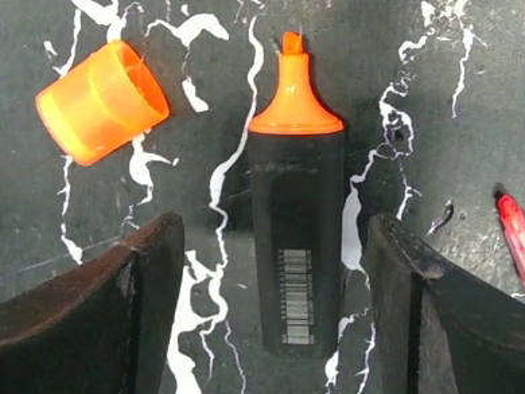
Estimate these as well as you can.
If this photo were mirrored side-to-side, on which side of centre would the orange cap at <101, 104> be: left or right?
right
Which half of the frame is the better place to drop a tool that must not touch the orange cap at <101, 104>, left or right?
right
